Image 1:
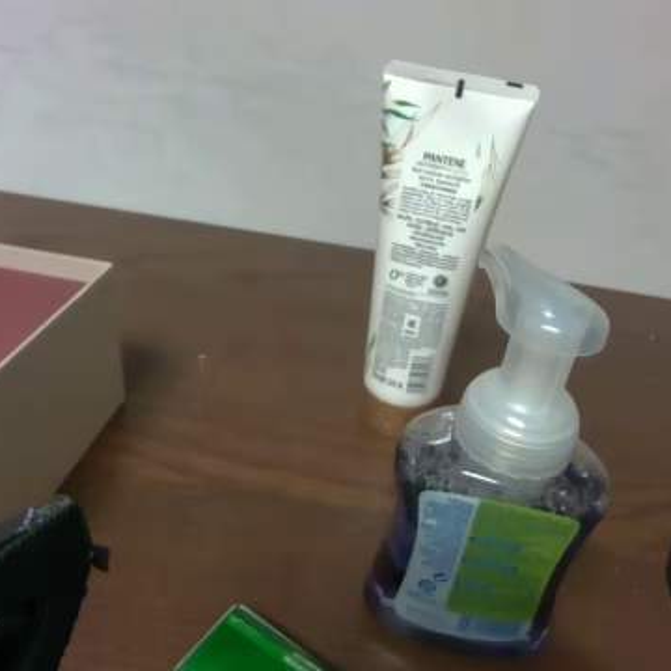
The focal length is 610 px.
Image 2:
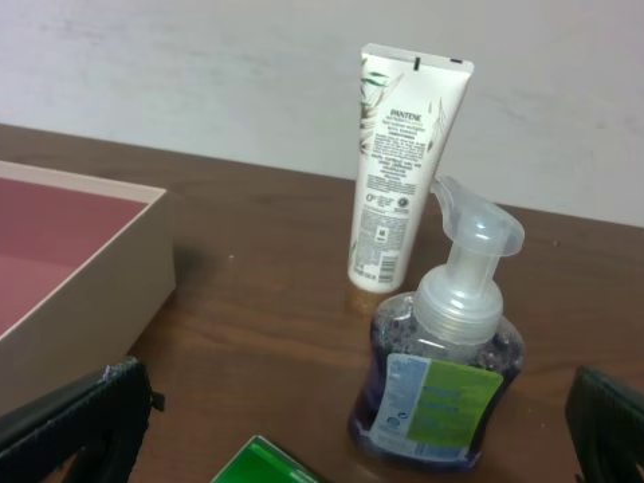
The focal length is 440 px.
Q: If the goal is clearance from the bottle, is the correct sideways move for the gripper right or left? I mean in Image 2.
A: left
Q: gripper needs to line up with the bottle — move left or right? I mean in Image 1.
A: right
